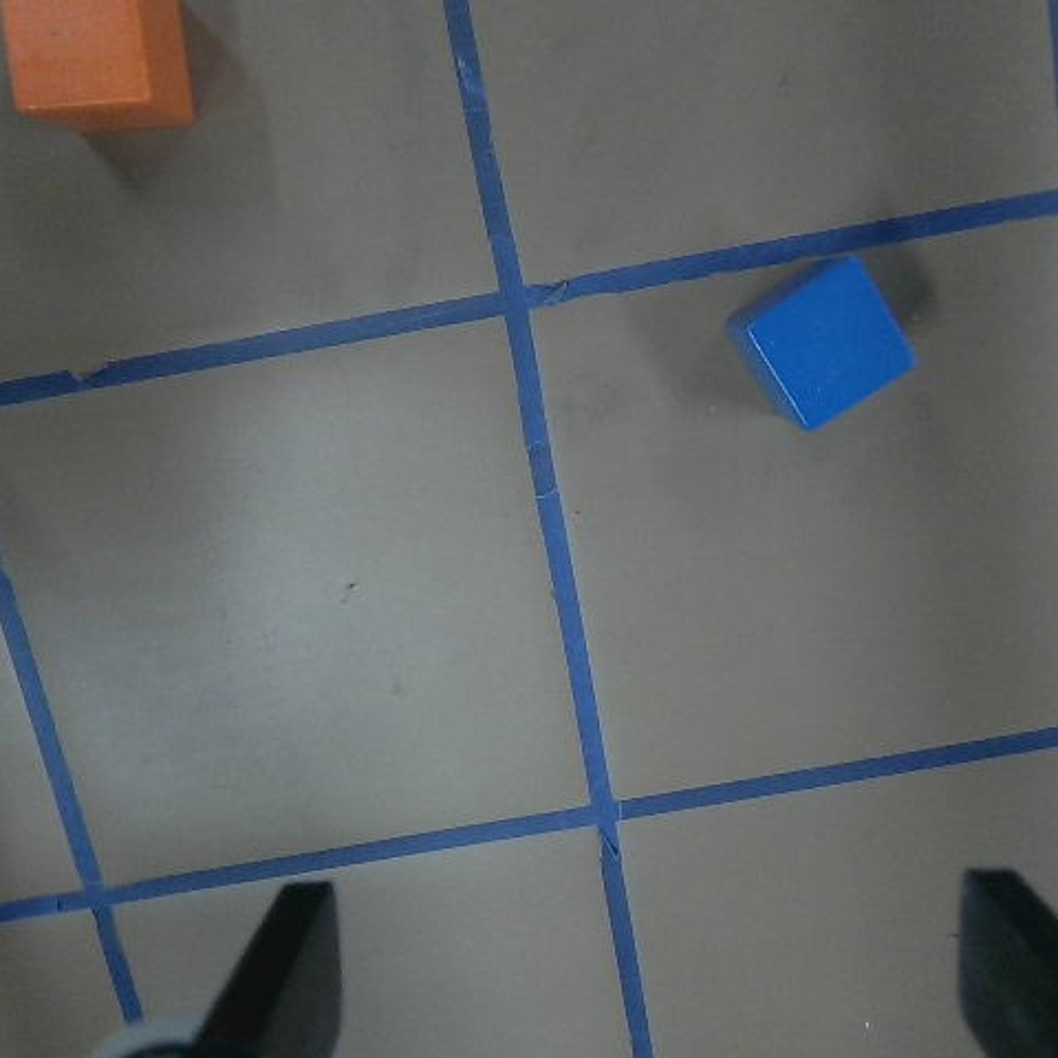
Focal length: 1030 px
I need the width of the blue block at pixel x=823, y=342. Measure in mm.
~53 mm
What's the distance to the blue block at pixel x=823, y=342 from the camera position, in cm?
~38.8 cm
